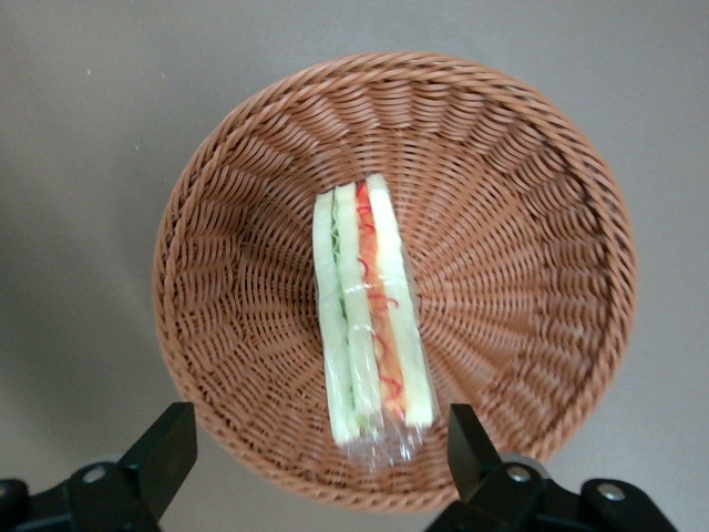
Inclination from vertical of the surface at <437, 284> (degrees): 88
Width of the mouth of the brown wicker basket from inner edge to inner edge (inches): 10.9
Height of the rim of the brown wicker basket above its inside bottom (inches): 1.8
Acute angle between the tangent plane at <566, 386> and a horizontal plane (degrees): 59
